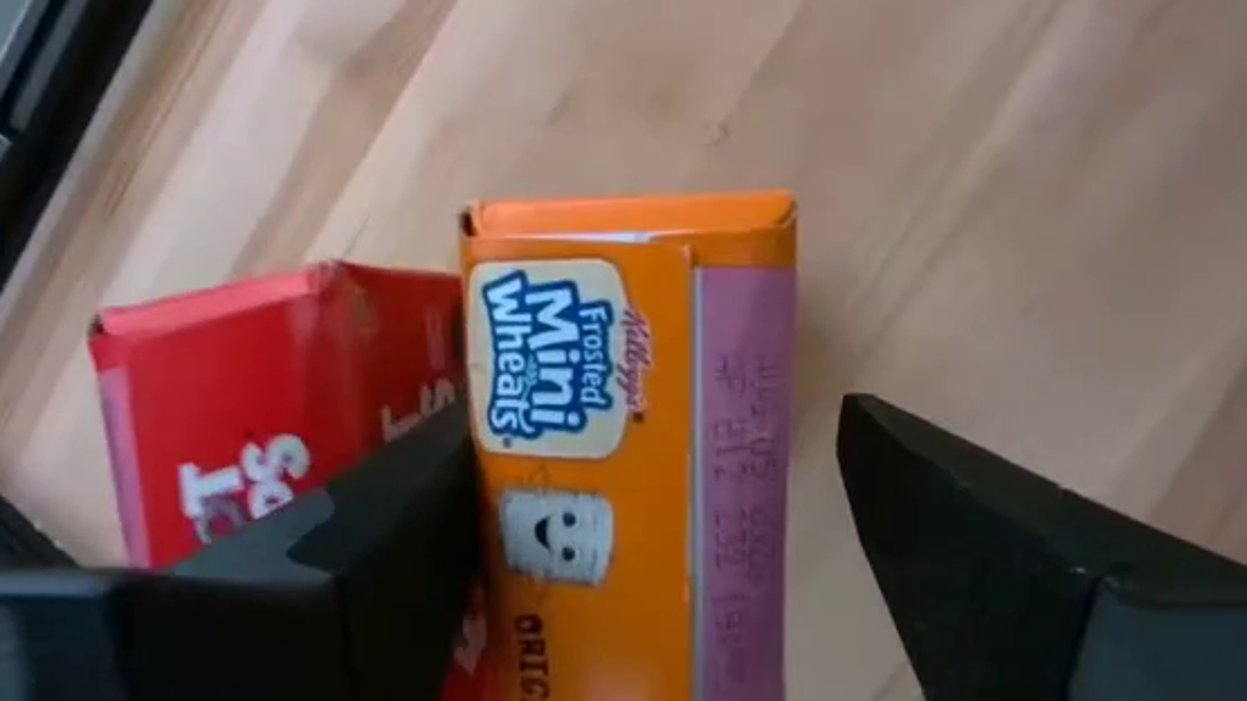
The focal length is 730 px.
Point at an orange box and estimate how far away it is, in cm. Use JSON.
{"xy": [630, 306], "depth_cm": 7.5}
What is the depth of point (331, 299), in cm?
8.8
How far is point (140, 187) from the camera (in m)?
0.24
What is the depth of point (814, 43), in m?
0.19
